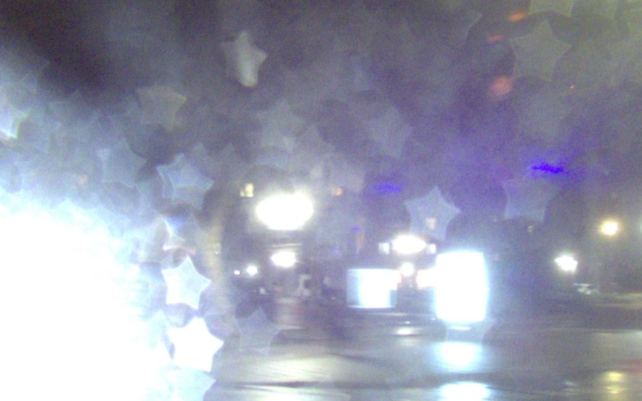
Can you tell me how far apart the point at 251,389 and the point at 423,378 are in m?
3.06

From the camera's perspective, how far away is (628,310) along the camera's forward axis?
82.2ft

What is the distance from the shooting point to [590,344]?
19.4 meters

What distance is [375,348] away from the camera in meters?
18.1

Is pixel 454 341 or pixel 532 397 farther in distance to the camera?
pixel 454 341

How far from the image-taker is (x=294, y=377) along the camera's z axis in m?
12.8

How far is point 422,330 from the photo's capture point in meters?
24.1

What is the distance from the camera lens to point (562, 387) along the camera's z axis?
474 inches

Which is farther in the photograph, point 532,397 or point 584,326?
point 584,326

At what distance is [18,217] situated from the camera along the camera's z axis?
5273cm

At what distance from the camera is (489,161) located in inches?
2476

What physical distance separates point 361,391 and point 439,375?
6.38 ft

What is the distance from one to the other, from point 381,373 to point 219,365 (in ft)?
12.6

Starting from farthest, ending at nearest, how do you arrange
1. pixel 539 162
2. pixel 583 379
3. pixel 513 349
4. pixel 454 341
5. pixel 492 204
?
1. pixel 492 204
2. pixel 539 162
3. pixel 454 341
4. pixel 513 349
5. pixel 583 379

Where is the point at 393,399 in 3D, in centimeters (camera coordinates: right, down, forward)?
(108, 293, 1074)

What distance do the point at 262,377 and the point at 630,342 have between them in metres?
10.8

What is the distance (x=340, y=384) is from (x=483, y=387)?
272cm

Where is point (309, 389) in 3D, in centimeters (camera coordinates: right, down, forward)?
(-20, 308, 1180)

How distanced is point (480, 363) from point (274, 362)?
14.2 ft

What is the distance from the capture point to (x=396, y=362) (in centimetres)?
1519

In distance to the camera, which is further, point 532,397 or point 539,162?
point 539,162

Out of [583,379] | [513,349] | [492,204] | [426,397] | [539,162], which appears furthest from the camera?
[492,204]

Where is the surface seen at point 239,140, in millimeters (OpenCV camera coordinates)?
(-3455, -2393, 29551)
